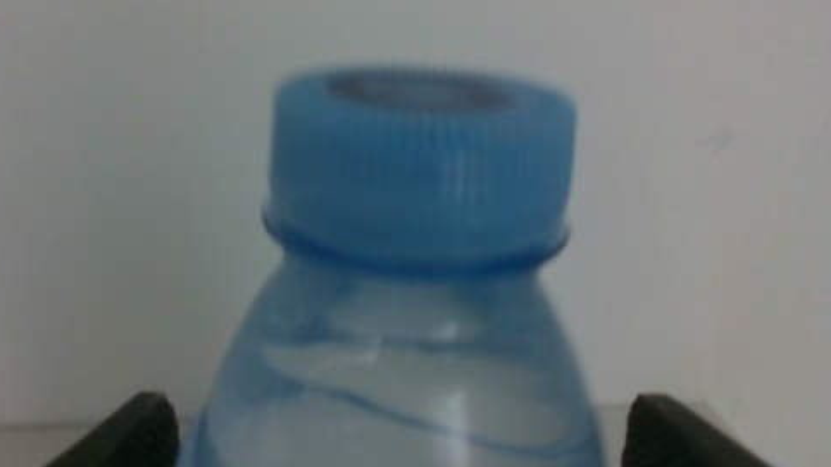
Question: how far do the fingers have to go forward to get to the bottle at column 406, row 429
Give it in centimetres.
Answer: 13.3 cm.

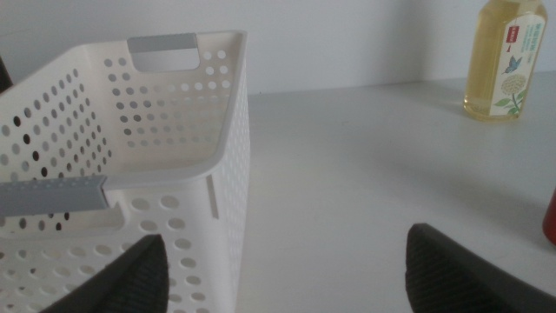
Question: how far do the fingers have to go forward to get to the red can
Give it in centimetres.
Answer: 17.5 cm.

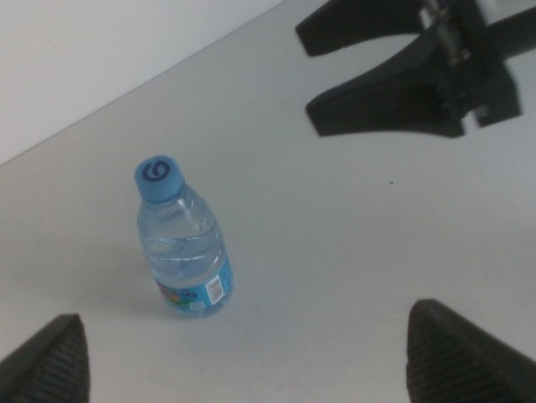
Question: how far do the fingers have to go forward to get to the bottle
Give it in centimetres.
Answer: 24.3 cm.

